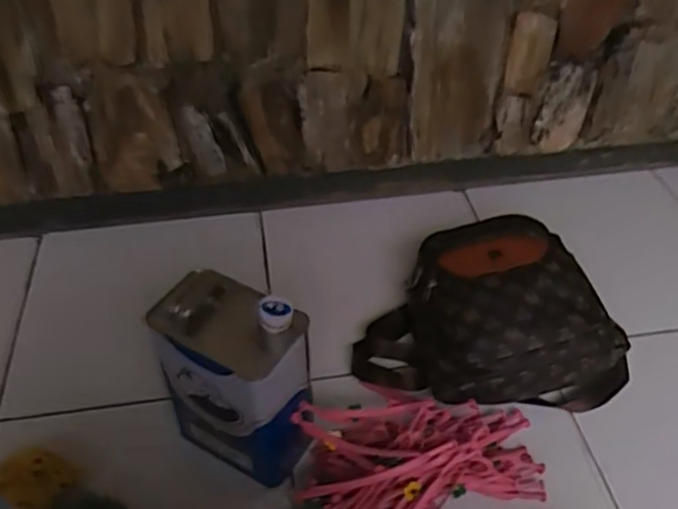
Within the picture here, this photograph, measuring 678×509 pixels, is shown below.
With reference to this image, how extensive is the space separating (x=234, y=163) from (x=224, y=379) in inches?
20.44

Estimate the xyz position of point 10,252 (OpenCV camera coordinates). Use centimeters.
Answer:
(-57.1, -0.4, 113.8)

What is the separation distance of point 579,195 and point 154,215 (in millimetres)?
783

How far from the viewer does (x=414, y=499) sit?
765 mm

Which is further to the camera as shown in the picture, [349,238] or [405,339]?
[349,238]

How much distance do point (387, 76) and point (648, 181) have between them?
54.1 centimetres

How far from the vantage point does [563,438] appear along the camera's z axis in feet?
2.885

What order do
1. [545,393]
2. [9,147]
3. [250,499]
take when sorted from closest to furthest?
[250,499], [545,393], [9,147]

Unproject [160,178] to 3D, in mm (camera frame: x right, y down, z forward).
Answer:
(-304, -130, 1114)

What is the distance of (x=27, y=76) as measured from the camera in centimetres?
97.0

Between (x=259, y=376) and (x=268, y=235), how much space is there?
0.544 meters

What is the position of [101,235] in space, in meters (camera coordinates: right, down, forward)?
(-0.422, -0.034, 1.161)

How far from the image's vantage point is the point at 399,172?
1.188m

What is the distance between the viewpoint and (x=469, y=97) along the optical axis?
3.674ft

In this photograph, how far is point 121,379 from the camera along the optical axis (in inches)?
49.85

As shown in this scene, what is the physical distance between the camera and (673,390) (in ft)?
2.979

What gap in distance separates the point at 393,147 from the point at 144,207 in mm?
450

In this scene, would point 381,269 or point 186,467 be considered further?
point 381,269

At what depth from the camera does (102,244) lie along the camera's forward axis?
1.171 m

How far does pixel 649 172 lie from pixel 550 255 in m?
0.467

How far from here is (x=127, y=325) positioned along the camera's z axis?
124.0cm

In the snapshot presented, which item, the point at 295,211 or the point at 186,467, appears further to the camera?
the point at 295,211

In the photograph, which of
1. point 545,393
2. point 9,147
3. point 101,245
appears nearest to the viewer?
point 545,393
